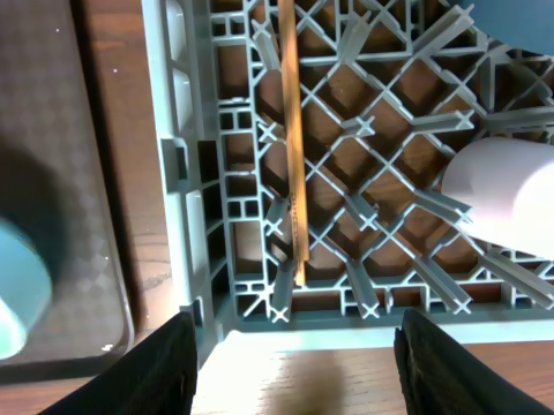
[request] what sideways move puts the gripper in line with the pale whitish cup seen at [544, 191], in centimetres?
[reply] 12.8 right
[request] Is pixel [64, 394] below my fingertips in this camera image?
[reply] yes
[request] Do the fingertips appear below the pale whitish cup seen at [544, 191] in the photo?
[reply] yes
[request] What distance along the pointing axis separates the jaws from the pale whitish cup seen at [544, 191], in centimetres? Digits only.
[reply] 10.3
